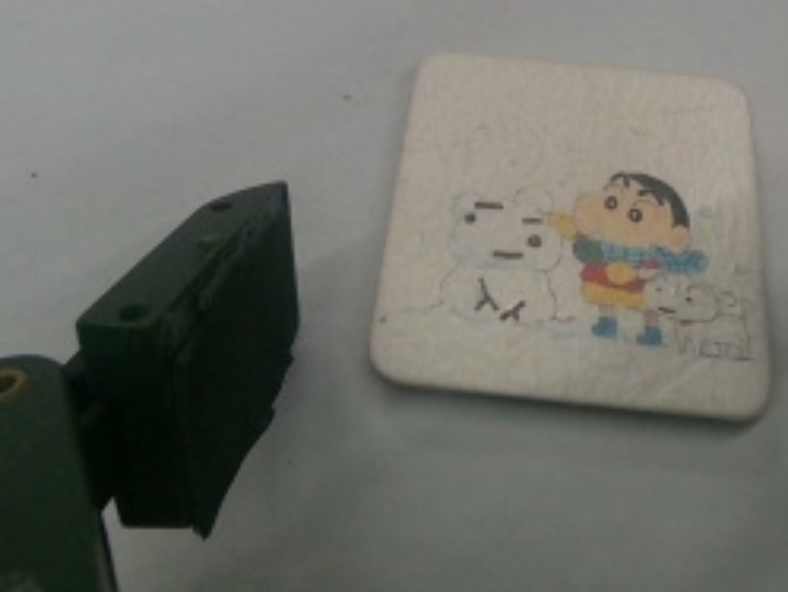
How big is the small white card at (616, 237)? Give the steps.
Physical span ≈ 5.8 cm
Endpoints: (393, 214), (761, 253)
Span in pixels = √((761 - 393)² + (253 - 214)²) = 370 px
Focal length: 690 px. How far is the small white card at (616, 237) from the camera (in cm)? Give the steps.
Depth = focal length · physical span / span in pixels = 690 · 5.8 / 370 = 10.8 cm
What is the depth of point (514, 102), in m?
0.117
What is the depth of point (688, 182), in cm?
11.1
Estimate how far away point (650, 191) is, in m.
0.110
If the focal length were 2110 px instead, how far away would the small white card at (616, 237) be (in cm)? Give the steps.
Depth = focal length · physical span / span in pixels = 2110 · 5.8 / 370 = 33.1 cm
